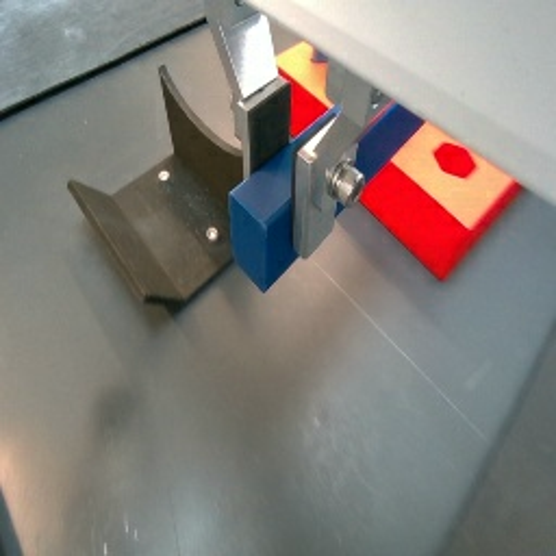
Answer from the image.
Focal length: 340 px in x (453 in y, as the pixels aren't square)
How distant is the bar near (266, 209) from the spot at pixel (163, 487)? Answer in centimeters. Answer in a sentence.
Measured point to point, the spot at pixel (163, 487) and the bar near (266, 209) are 15.3 centimeters apart.
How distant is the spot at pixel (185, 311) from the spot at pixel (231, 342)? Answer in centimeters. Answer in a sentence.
Measured point to point, the spot at pixel (231, 342) and the spot at pixel (185, 311) are 4.2 centimeters apart.
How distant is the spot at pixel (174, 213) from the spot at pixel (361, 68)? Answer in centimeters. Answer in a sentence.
Measured point to point, the spot at pixel (361, 68) and the spot at pixel (174, 213) are 25.4 centimeters apart.
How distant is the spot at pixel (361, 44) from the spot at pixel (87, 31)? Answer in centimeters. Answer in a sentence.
Measured point to point, the spot at pixel (87, 31) and the spot at pixel (361, 44) are 45.6 centimeters apart.
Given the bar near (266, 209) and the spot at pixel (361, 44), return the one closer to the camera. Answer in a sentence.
When the bar near (266, 209) and the spot at pixel (361, 44) are compared by distance to the camera, the closer is the spot at pixel (361, 44).
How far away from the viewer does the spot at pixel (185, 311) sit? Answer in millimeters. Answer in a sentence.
The camera sees the spot at pixel (185, 311) at a depth of 268 millimeters.
